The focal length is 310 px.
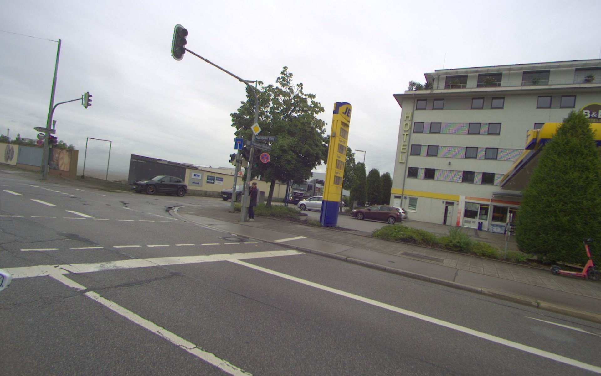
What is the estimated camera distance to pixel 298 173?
16.3m

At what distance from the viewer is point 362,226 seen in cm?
1975

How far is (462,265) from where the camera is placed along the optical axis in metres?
9.50

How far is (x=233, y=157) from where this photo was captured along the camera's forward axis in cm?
1606

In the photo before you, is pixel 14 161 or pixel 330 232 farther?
pixel 14 161

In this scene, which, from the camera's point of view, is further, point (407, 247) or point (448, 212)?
point (448, 212)

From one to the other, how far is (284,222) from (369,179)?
2857 centimetres

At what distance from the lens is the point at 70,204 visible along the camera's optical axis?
12280 mm

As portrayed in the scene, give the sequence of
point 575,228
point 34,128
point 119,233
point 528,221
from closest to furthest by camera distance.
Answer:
point 119,233 < point 575,228 < point 528,221 < point 34,128

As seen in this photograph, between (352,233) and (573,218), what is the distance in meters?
7.57

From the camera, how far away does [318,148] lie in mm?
17426

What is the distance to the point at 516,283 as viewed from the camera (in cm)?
798

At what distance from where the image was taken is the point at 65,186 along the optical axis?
68.1ft

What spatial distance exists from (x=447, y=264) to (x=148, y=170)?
2599 cm

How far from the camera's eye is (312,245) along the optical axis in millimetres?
9721

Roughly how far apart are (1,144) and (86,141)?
16.1 meters

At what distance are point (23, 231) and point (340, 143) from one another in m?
12.0

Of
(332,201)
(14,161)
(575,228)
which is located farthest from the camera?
(14,161)

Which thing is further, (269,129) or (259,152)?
(269,129)

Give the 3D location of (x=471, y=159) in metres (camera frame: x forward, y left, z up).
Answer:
(35.23, -19.40, 4.02)

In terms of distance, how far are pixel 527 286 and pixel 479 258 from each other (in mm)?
3202

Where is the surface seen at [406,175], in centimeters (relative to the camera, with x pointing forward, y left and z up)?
(3856, -1304, 247)

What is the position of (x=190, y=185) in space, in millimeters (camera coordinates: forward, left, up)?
(31733, 11467, 1049)
